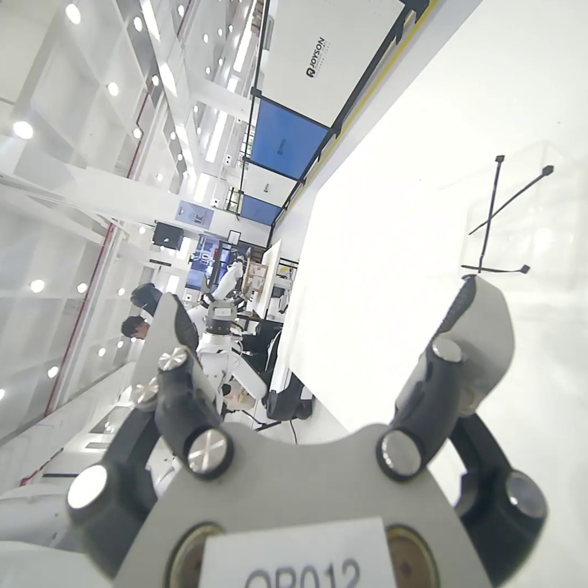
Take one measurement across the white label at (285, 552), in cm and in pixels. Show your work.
Physical span ≈ 3.2 cm
Edge pixels: (204, 552), (388, 552)
Apparent span = 388 - 204 = 184 px
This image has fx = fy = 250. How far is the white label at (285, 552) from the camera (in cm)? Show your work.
Depth = focal length × physical span / apparent span = 250 × 3.2 / 184 = 4.3 cm
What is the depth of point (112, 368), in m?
5.419
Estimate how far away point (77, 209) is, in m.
4.176
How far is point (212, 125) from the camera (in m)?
5.334
